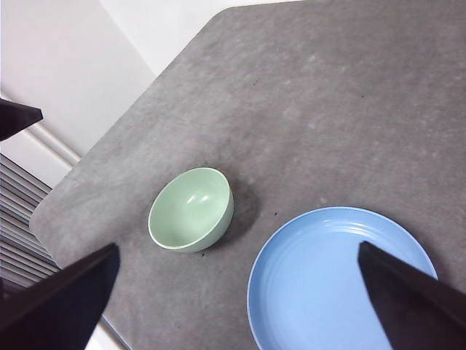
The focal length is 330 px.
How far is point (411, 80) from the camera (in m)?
0.506
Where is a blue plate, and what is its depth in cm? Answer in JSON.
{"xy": [308, 299], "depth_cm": 37.4}
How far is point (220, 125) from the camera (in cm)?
64.5
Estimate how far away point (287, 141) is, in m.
0.541
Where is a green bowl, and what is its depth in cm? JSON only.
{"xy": [191, 211], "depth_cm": 53.6}
